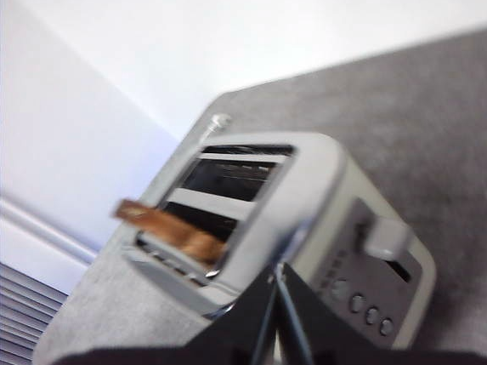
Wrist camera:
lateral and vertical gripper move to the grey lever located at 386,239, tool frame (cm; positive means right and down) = [6.6, 3.6]
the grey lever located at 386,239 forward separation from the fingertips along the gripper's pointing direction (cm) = 10.7
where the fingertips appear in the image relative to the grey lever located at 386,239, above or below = below
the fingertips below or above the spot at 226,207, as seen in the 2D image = below
